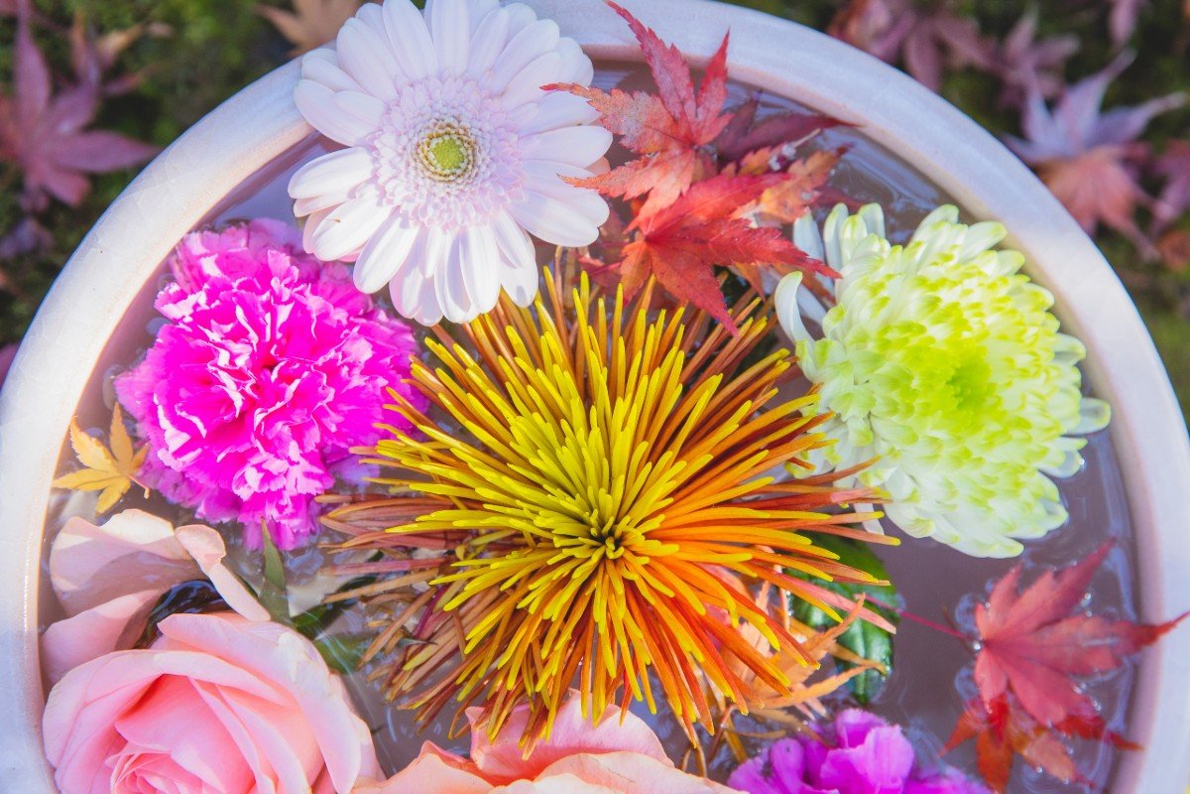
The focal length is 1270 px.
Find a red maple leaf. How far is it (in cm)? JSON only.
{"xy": [707, 242], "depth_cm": 25.8}
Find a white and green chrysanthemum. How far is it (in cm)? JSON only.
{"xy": [942, 379], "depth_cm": 25.6}
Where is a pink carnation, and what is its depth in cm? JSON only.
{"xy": [261, 380], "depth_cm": 25.5}
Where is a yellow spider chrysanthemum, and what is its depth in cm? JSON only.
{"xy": [599, 514], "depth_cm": 25.7}
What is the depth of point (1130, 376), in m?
0.269
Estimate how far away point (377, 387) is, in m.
0.265
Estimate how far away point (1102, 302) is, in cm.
26.9
